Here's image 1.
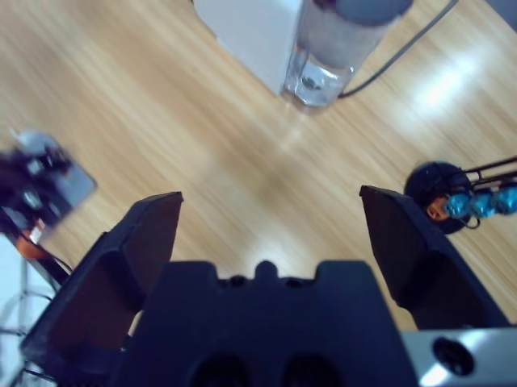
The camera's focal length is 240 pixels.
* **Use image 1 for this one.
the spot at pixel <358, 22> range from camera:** 19.7 cm
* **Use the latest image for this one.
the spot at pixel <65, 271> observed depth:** 32.2 cm
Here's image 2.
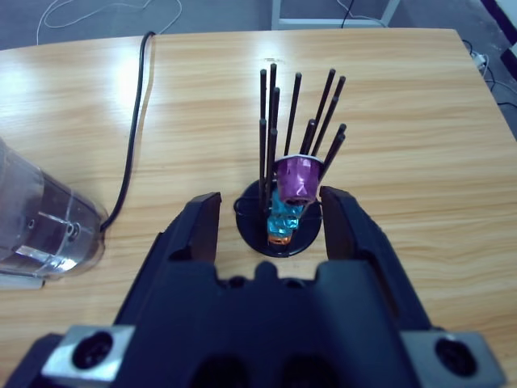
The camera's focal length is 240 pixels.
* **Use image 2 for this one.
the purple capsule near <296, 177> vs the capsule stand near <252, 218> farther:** the capsule stand
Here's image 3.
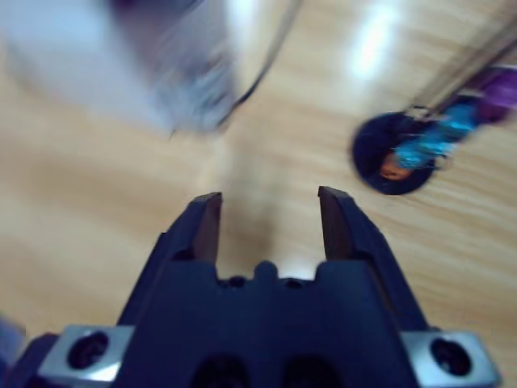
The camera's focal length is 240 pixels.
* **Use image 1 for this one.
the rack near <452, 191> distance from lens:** 30.6 cm
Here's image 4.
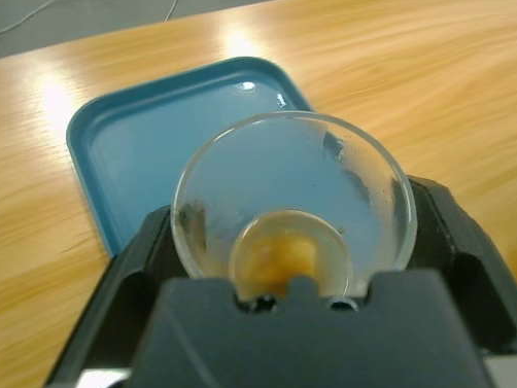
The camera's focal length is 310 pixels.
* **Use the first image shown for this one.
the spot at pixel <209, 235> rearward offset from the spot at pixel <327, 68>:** 7.1 cm
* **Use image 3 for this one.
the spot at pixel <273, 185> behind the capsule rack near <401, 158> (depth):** 5.7 cm
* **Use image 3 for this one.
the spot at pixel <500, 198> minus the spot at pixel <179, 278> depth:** 24.2 cm
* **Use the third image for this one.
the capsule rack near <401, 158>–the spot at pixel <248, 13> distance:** 30.1 cm
